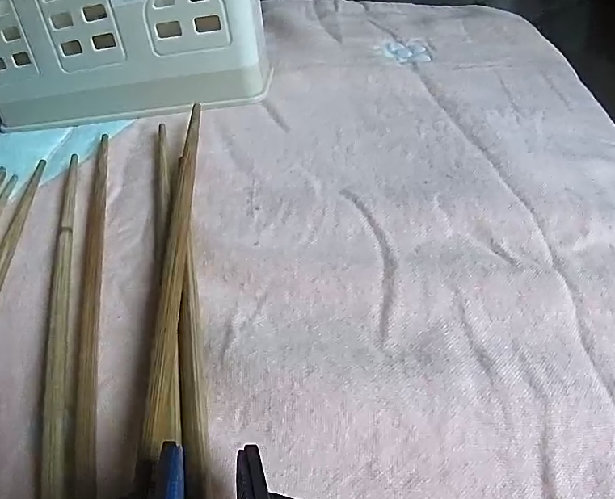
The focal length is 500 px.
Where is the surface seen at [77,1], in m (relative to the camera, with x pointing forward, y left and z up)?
(0.238, 0.120, 0.149)

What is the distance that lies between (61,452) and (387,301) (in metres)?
0.120

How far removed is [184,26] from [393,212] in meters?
0.157

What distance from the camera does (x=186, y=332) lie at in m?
0.162

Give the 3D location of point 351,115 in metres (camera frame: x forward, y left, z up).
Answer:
(0.273, -0.027, 0.076)

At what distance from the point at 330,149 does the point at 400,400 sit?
139 mm

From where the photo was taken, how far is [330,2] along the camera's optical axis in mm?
447

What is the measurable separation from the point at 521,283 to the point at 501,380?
0.045m

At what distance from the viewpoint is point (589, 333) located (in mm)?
160

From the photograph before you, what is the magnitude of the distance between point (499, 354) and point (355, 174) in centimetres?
10.9

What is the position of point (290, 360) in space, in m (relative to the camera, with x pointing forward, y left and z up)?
(0.155, 0.005, -0.035)

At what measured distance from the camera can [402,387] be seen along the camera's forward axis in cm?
14.7

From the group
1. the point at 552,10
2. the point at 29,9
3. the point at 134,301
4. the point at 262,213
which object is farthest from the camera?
the point at 552,10

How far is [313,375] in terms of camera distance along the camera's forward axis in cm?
15.1

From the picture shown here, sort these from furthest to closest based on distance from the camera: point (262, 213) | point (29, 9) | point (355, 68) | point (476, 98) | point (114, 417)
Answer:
point (355, 68) → point (476, 98) → point (29, 9) → point (262, 213) → point (114, 417)

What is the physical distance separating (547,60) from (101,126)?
1.121 feet

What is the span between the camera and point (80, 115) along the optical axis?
291mm

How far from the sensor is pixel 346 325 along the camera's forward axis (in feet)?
0.543

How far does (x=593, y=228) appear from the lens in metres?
0.201

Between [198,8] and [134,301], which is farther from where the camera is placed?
[198,8]

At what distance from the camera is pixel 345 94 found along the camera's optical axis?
293 mm

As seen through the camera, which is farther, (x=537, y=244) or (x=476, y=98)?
(x=476, y=98)

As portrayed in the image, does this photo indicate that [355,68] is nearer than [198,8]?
No
